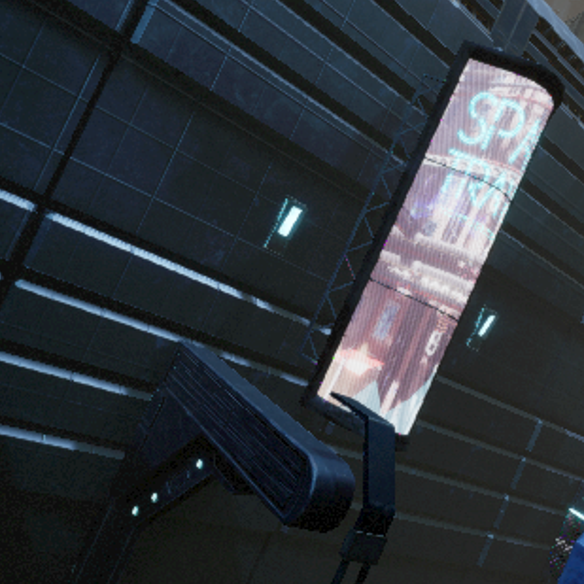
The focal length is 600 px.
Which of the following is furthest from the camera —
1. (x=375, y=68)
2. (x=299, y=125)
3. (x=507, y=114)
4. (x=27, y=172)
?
(x=507, y=114)

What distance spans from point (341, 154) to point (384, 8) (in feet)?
8.23

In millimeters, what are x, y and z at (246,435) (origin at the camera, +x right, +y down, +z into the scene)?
(-542, 1596, 7103)

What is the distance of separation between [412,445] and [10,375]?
7810mm

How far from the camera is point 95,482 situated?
882 cm

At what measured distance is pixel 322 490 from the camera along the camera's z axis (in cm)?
612

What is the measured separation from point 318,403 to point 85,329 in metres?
3.93

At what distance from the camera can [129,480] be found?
8.59m

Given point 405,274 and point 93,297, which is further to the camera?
point 405,274

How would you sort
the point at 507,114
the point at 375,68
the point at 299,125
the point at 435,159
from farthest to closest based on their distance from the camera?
the point at 507,114
the point at 435,159
the point at 375,68
the point at 299,125

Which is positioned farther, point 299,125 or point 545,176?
point 545,176

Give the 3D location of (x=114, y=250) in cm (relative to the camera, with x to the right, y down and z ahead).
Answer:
(-241, -59, 800)

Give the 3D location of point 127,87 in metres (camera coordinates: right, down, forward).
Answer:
(-2.20, -2.74, 7.69)

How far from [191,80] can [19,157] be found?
2481 mm

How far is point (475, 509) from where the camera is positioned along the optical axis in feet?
46.2

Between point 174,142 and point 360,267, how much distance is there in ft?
13.5

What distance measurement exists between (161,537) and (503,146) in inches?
363

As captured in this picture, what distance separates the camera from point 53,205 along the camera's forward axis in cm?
781

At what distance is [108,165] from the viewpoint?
25.7 ft

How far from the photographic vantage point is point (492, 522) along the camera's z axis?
574 inches

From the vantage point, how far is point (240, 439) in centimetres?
712

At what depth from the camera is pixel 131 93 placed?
25.4ft

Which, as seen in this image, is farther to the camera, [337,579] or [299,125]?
[299,125]
